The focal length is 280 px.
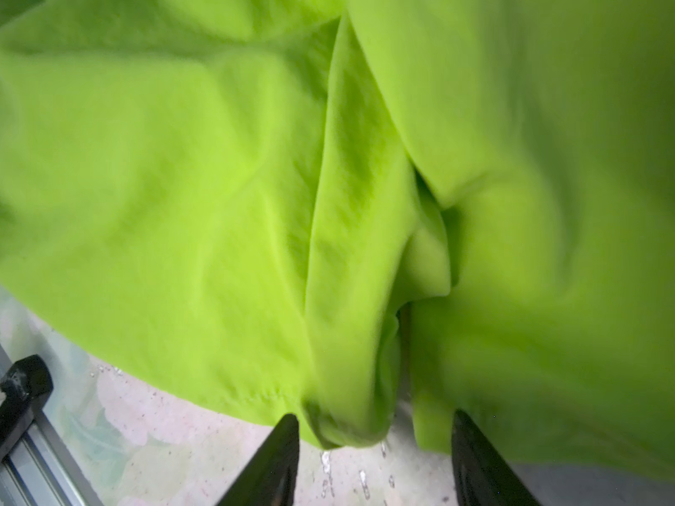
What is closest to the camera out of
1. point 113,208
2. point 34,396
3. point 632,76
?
point 632,76

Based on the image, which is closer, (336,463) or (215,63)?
(215,63)

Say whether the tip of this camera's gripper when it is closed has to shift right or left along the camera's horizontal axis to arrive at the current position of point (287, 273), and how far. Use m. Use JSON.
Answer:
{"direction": "left", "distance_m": 0.025}

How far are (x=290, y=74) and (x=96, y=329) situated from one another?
0.123m

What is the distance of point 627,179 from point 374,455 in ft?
0.418

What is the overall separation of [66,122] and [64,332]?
8.2 cm

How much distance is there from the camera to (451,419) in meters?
0.093

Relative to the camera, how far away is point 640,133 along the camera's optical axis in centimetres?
7.5

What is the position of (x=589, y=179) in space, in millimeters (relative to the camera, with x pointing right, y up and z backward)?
(75, 21, -78)

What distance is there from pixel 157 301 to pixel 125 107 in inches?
2.51

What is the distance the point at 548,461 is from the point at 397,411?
53 millimetres

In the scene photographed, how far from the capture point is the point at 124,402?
0.582 ft

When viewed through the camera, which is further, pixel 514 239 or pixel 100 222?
pixel 100 222

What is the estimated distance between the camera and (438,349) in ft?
0.305

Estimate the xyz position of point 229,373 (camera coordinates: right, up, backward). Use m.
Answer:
(-0.038, -0.041, -0.108)

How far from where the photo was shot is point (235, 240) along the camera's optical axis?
0.098m

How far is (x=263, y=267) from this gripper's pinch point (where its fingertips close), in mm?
59

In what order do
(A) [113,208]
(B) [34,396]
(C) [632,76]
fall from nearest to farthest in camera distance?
(C) [632,76] → (A) [113,208] → (B) [34,396]

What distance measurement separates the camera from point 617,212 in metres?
0.075

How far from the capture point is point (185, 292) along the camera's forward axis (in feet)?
0.362

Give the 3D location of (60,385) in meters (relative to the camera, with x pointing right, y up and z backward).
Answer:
(-0.175, -0.080, -0.202)

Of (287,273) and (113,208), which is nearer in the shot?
(287,273)

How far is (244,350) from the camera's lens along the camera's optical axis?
104 mm

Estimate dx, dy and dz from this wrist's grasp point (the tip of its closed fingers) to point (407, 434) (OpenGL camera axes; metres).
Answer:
(0.018, -0.014, -0.017)

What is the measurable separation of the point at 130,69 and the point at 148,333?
0.285 feet

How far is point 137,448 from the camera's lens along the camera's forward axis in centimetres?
17.3

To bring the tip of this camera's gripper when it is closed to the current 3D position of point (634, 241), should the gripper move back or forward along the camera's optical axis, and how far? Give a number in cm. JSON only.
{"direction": "back", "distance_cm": 1.8}
